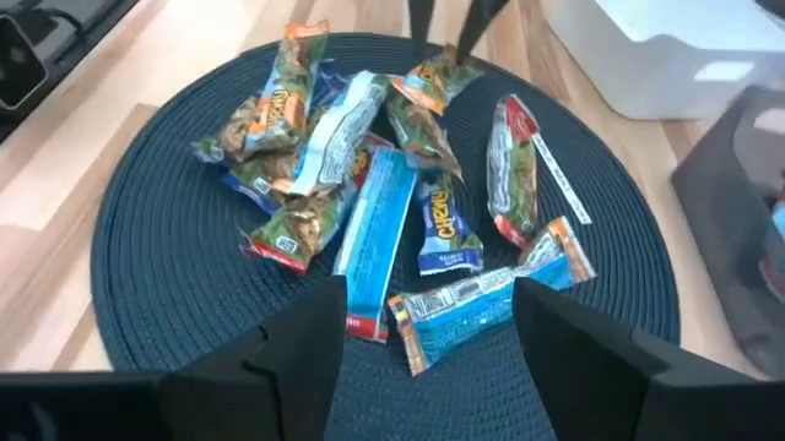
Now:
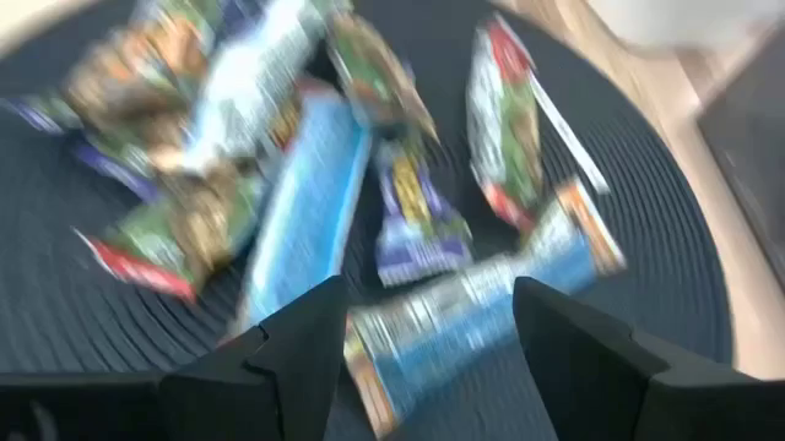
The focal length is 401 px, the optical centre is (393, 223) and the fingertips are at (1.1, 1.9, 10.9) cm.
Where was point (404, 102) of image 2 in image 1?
[442, 155]
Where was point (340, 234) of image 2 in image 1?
[394, 241]
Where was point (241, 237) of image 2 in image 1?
[330, 237]
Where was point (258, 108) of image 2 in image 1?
[341, 155]
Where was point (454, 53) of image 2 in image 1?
[480, 121]
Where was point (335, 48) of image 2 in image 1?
[394, 115]
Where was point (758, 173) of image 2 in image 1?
[712, 220]
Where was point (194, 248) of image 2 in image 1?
[303, 243]
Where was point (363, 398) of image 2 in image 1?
[406, 347]
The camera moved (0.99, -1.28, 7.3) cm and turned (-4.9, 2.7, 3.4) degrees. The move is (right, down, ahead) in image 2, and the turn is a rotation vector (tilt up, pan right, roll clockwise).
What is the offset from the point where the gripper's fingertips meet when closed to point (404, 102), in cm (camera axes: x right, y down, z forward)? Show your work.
Match in image 1: (442, 155)
Lens distortion: small
Without the rotation = (442, 155) rotated by (4.9, -2.7, -3.4) degrees = (418, 117)
Parallax in y = 117 - 102 = 15 px
Pixels from centre = 117 - 223 = -106 px
Depth = (focal length * move down - pixels from centre * move ahead) / parallax = (401 * (-1.28) - (-106) * 7.3) / 15 = (-513.28 - (-773.8)) / 15 = 260.52 / 15 = 17.4 cm
Right of the camera = (x - centre x) * depth / focal length = (404 - 393) * 17.4 / 401 = 0.5 cm
Down from the camera = (y - centre y) * depth / focal length = (102 - 223) * 17.4 / 401 = -5.3 cm
Offset = (right, down, depth) - fingertips = (0.5, -5.3, 17.4) - (1.1, 1.9, 10.9) = (-0.6, -7.2, 6.5) cm
Would closing now pinch that exact spot? no
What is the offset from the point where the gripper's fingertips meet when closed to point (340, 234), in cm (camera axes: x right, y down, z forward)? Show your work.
Match in image 1: (394, 241)
Lens distortion: small
Without the rotation = (394, 241) rotated by (4.9, -2.7, -3.4) degrees = (375, 207)
Parallax in x = 375 - 340 = 35 px
Pixels from centre = 375 - 393 = -18 px
Depth = (focal length * move right - pixels from centre * move ahead) / parallax = (401 * 0.99 - (-18) * 7.3) / 35 = (396.99 - (-131.4)) / 35 = 528.39 / 35 = 15.1 cm
Right of the camera = (x - centre x) * depth / focal length = (340 - 393) * 15.1 / 401 = -2.0 cm
Down from the camera = (y - centre y) * depth / focal length = (234 - 223) * 15.1 / 401 = 0.4 cm
Offset = (right, down, depth) - fingertips = (-2.0, 0.4, 15.1) - (1.1, 1.9, 10.9) = (-3.1, -1.5, 4.2) cm
Would closing now pinch that exact spot? no
